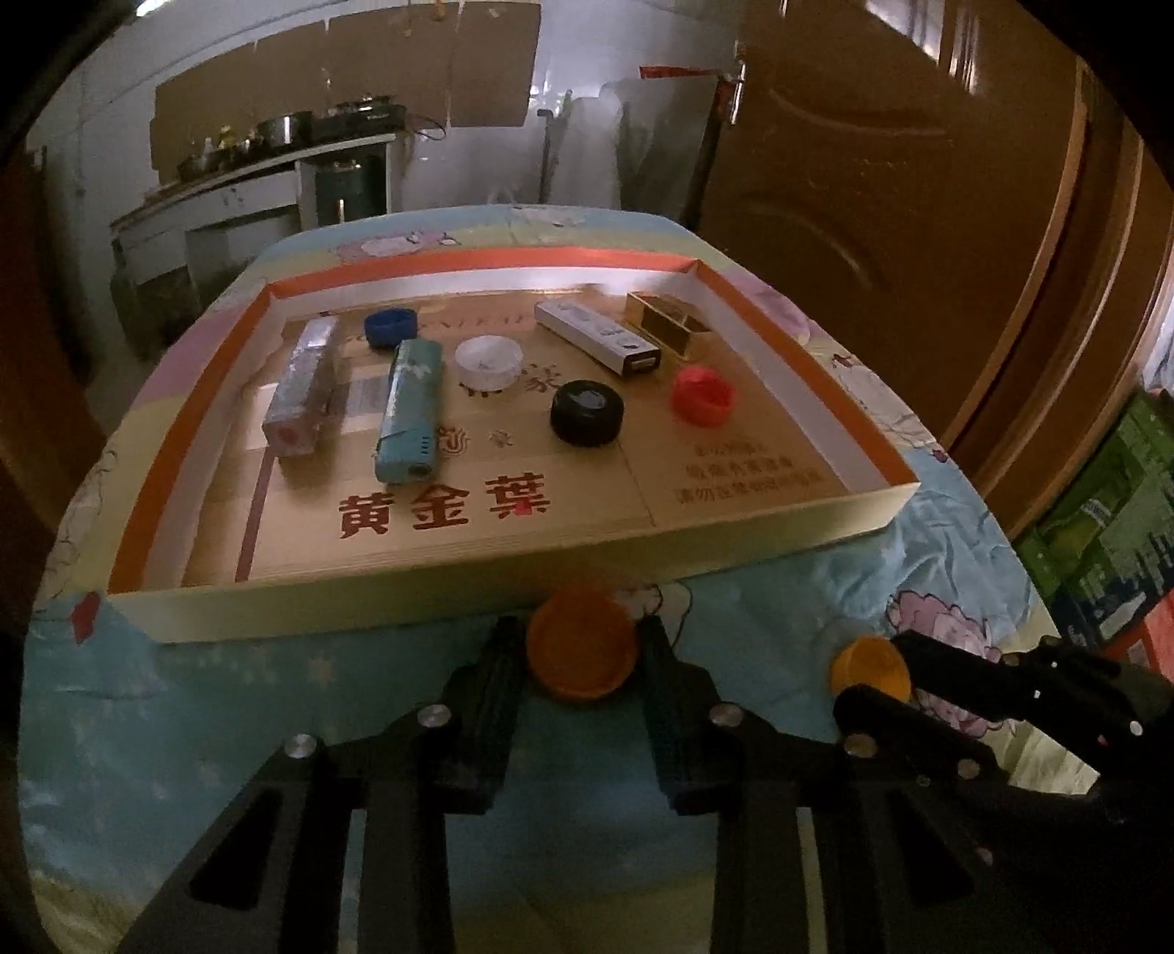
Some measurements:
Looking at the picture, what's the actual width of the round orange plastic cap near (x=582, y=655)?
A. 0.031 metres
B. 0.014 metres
A. 0.031 metres
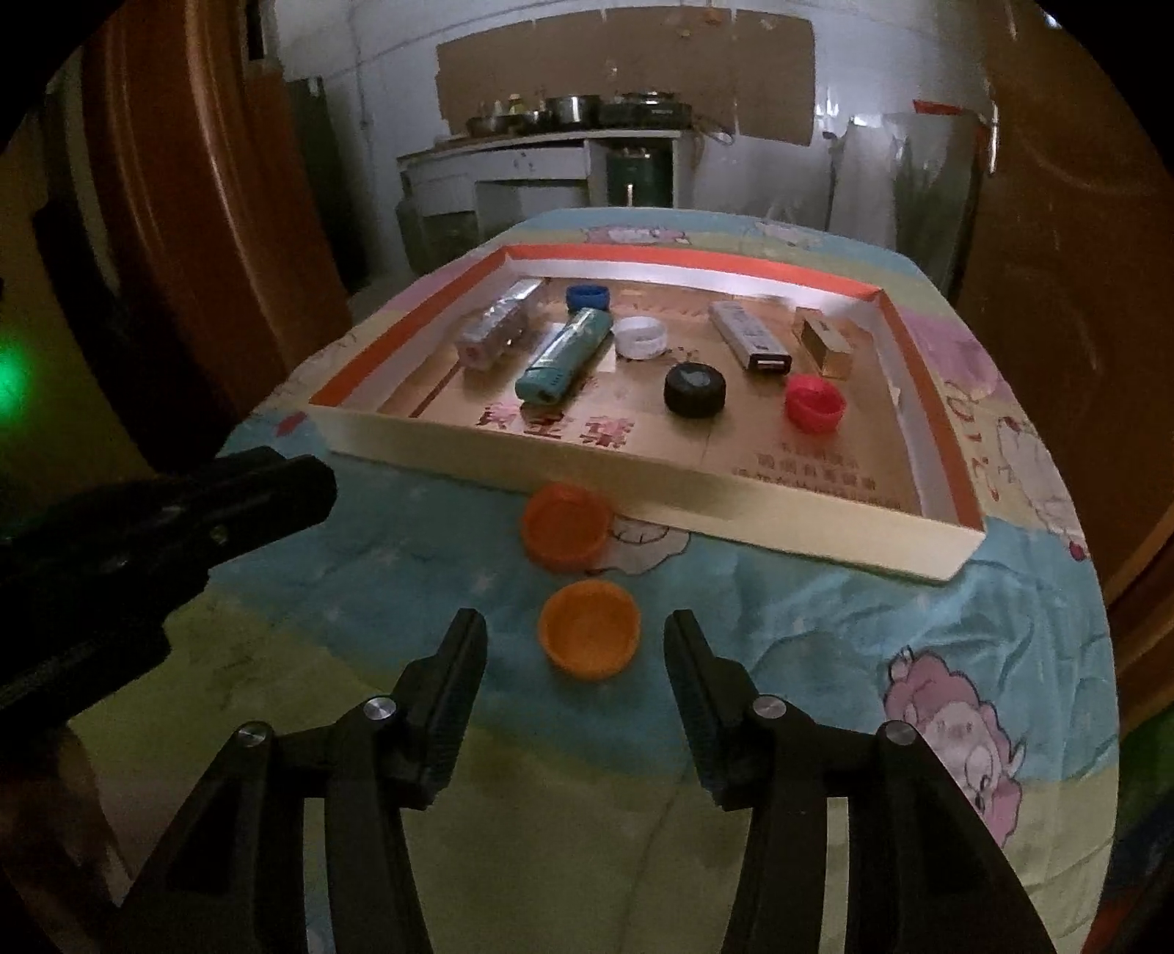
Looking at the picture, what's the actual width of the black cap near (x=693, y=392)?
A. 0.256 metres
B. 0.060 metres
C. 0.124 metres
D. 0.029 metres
D. 0.029 metres
